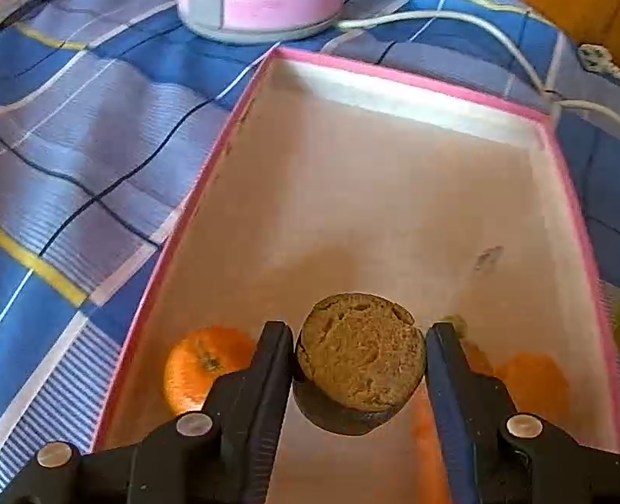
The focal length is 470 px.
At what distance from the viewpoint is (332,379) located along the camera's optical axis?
10.9 cm

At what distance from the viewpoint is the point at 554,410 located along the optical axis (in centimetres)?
15.8

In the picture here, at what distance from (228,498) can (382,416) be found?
0.166ft

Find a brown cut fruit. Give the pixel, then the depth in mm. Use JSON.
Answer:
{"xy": [361, 359], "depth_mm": 112}

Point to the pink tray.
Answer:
[572,183]

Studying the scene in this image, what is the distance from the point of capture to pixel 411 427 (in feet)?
0.56

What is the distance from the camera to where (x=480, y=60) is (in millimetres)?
328

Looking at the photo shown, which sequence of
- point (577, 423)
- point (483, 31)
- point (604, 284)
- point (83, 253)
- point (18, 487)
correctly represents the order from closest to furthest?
1. point (18, 487)
2. point (577, 423)
3. point (83, 253)
4. point (604, 284)
5. point (483, 31)

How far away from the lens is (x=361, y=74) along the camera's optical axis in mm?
280

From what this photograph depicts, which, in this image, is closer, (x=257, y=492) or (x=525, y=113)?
(x=257, y=492)

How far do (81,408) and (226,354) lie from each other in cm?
6.8

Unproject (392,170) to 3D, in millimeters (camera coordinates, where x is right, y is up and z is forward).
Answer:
(46, 45, 260)

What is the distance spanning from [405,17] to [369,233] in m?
0.25

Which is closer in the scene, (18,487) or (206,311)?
(18,487)

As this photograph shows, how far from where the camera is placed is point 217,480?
0.07 meters

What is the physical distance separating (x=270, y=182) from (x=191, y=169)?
45 mm

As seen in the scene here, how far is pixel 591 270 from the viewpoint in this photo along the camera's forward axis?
0.655ft

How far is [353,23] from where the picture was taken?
0.36 meters

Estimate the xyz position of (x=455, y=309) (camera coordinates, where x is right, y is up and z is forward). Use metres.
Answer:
(0.066, -0.027, 0.210)
